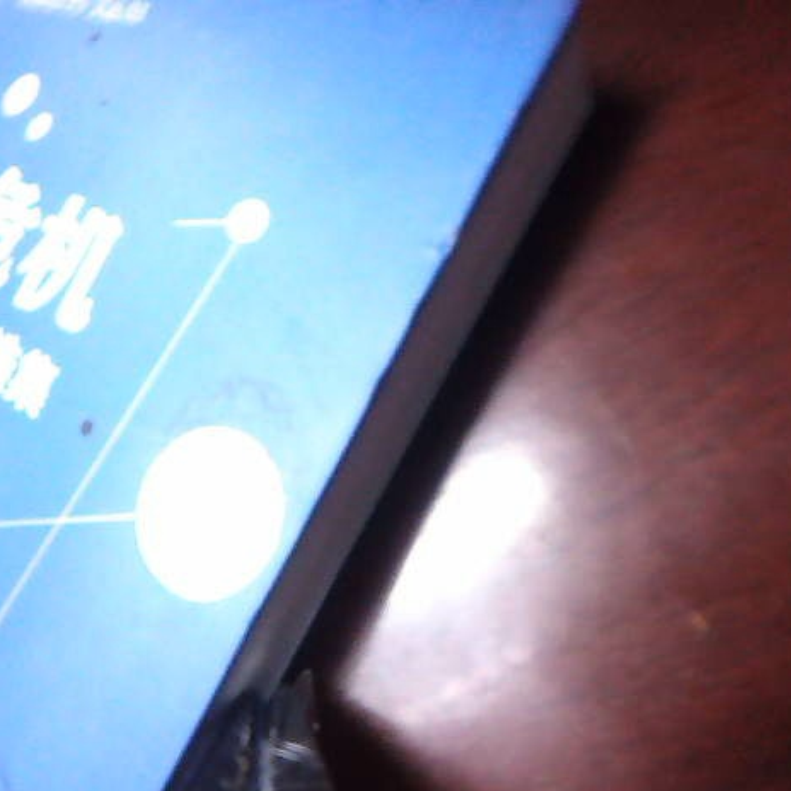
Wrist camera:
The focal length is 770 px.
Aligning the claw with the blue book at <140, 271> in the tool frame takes 0.02 m to the left and 0.04 m up.
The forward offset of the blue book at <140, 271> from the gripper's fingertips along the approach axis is 0.04 m.
